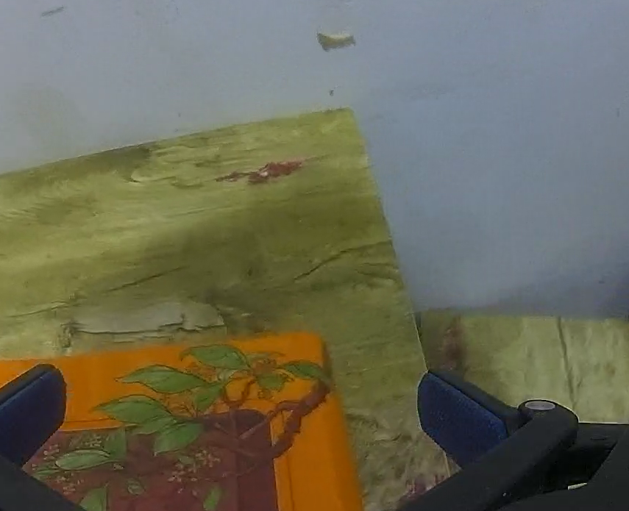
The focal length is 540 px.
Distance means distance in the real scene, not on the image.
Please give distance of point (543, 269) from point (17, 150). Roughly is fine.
24 inches.

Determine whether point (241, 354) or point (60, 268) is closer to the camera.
Point (241, 354).

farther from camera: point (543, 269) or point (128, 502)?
Point (543, 269).

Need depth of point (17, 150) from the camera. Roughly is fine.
18 inches.

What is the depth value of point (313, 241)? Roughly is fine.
14 inches.

